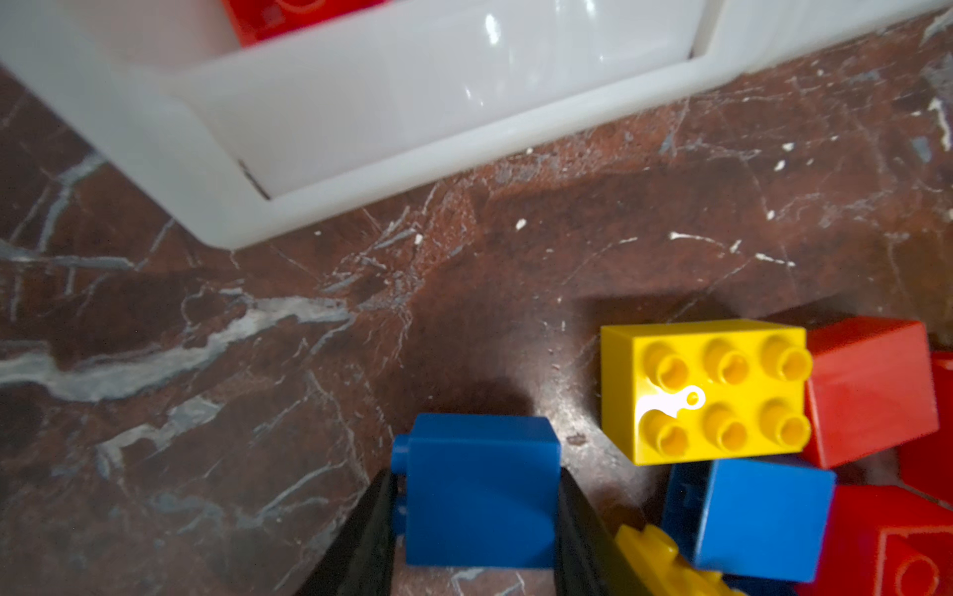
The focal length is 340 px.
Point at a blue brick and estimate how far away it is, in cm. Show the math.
Pixel: (478, 464)
Edge pixels: (406, 489), (557, 493)
Size in pixels = sqrt((557 - 406)^2 + (493 - 489)^2) = 151 px
Physical size: about 3.8 cm
Depth = focal length * physical size / size in pixels = 340 * 3.8 / 151 = 8.6 cm
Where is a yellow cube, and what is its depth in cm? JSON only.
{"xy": [703, 386], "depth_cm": 8.7}
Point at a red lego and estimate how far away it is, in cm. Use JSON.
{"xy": [868, 396], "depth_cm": 9.5}
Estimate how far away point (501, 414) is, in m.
0.104
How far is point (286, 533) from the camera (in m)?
0.101
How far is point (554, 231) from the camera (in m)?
0.102
